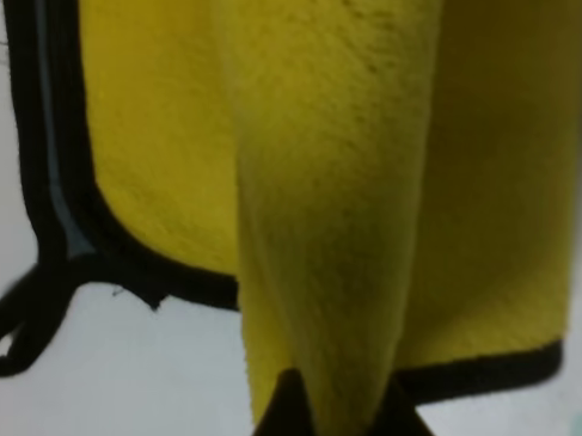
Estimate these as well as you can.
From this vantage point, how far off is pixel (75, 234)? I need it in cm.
20.8 cm, roughly.
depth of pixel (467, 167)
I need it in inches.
6.4 in or so.
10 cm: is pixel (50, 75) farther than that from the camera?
Yes.
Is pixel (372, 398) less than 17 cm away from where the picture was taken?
Yes.
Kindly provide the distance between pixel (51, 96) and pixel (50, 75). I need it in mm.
Just about 5 mm.
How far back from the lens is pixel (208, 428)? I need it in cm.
I'd say 21.2 cm.
